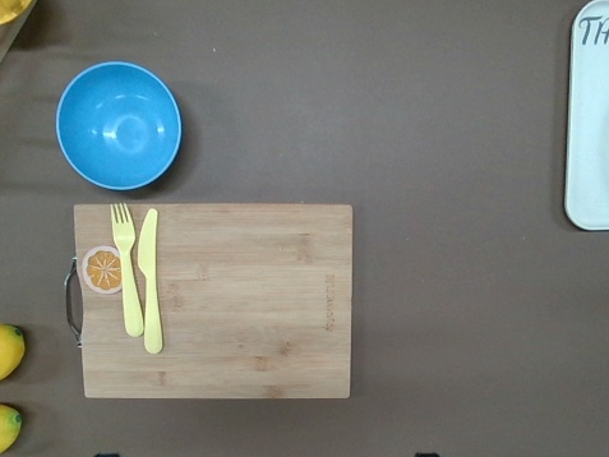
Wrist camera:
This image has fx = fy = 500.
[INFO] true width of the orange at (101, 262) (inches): 2
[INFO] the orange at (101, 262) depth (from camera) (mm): 582
